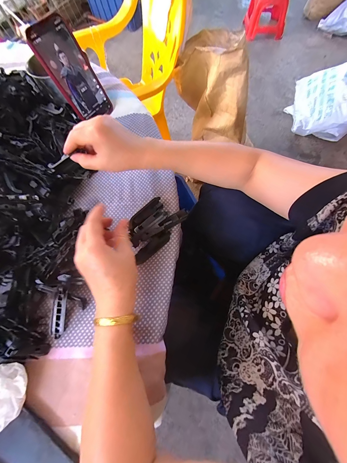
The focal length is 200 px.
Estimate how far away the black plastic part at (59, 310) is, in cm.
28.9
